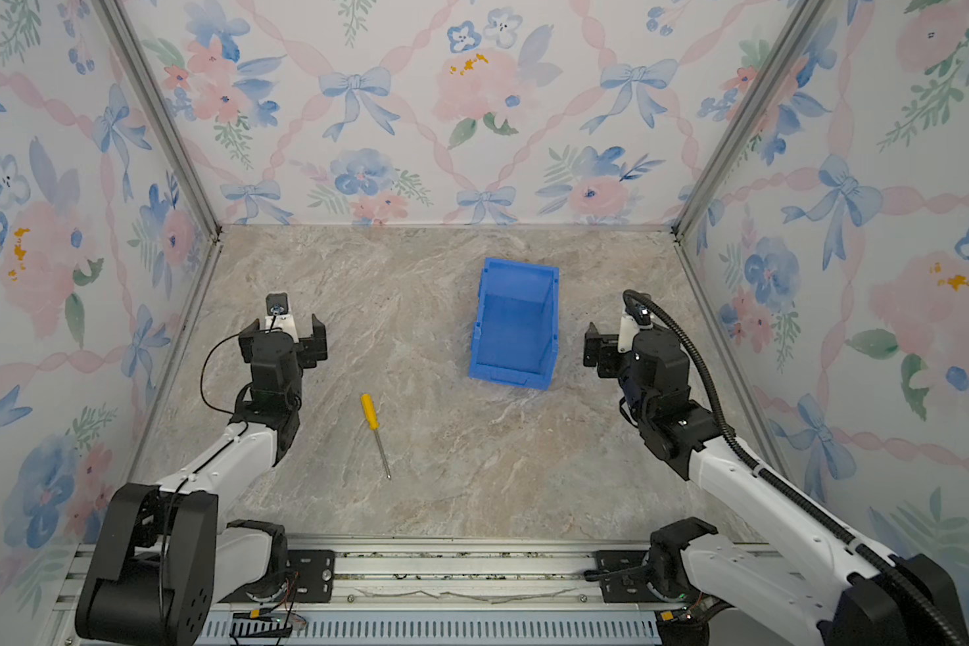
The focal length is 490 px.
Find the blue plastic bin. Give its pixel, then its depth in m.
(518, 312), 1.064 m
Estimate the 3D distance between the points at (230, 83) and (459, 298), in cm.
64.5
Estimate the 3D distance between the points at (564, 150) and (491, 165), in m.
0.163
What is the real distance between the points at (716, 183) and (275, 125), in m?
0.982
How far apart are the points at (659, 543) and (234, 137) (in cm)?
107.1
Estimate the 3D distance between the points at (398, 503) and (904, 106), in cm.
96.0
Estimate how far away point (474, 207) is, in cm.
122.0
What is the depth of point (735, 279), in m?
1.066
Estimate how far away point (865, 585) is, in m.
0.412
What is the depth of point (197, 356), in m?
1.006
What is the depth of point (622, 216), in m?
1.240
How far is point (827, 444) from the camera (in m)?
0.820
